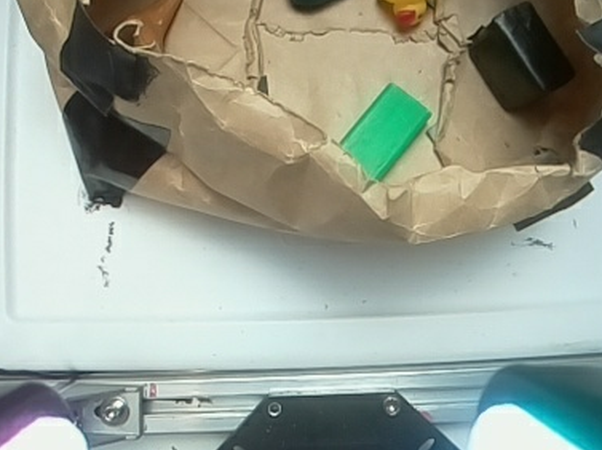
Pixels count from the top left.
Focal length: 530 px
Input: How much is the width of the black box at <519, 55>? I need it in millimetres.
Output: 41 millimetres.
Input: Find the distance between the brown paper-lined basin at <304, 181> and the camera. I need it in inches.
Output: 7.1 inches.
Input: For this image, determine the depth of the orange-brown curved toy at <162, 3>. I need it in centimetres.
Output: 29.8 centimetres.
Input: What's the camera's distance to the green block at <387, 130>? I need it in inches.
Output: 11.3 inches.
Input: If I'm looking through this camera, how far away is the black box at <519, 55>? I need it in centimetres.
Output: 25.8 centimetres.
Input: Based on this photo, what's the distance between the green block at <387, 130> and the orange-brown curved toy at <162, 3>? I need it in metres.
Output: 0.146 metres.
